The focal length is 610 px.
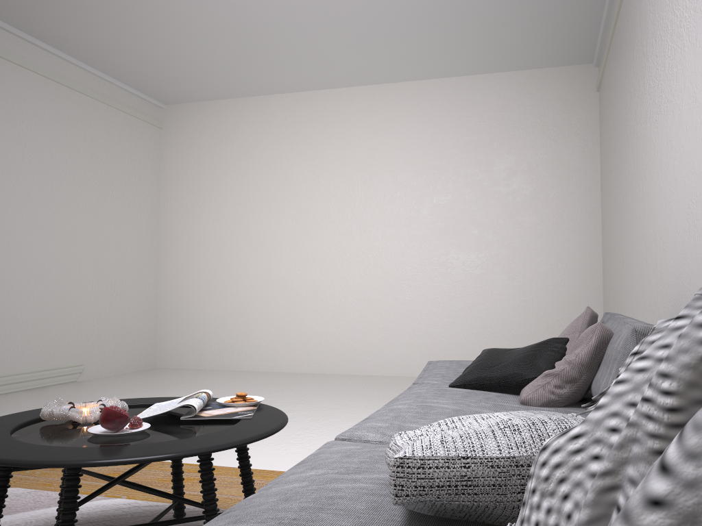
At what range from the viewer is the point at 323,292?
22.3 feet

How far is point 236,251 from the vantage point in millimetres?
7109

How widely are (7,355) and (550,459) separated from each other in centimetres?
580

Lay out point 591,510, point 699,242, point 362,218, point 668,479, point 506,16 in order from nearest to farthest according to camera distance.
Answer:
point 668,479 < point 591,510 < point 699,242 < point 506,16 < point 362,218

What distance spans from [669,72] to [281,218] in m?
4.88

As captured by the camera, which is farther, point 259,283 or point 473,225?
point 259,283

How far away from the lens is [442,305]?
6.43 meters

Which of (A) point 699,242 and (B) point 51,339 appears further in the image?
(B) point 51,339

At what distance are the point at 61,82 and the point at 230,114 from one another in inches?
74.2

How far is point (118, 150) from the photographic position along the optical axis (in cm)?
671

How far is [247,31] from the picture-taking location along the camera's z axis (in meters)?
5.42

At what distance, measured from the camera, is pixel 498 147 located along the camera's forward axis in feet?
20.9

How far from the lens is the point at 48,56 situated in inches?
227

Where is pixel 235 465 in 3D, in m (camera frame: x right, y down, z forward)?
(-0.70, 1.01, 3.03)

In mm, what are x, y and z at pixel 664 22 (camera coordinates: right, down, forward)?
(1353, -1130, 2841)

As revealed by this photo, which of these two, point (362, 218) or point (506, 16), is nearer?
point (506, 16)

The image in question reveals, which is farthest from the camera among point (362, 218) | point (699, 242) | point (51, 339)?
point (362, 218)

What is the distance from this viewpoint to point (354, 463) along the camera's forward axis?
53.9 inches

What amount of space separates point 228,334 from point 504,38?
4.37 metres

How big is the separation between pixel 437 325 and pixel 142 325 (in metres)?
3.43

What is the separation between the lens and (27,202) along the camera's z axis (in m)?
5.51

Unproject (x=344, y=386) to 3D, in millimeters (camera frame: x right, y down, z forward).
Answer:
(-291, 1163, 5739)

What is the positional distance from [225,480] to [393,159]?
14.9 feet
